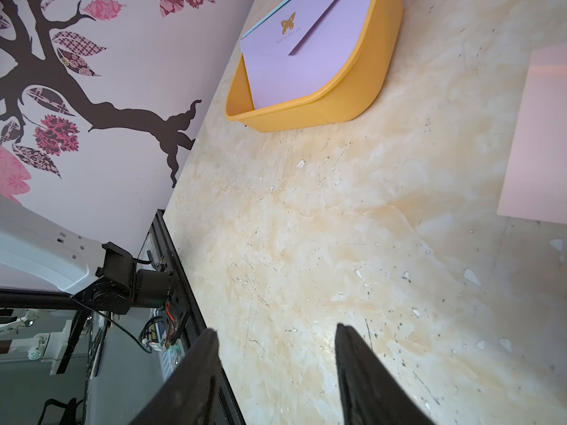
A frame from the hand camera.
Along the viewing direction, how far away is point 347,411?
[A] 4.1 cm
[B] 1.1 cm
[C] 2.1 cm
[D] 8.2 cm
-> [D]
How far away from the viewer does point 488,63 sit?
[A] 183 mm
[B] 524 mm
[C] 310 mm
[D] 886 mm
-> [A]
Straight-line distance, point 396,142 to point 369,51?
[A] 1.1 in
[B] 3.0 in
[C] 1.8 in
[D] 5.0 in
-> [B]
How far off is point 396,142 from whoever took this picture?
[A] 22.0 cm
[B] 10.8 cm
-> [A]
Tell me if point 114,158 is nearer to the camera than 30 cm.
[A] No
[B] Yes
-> [A]
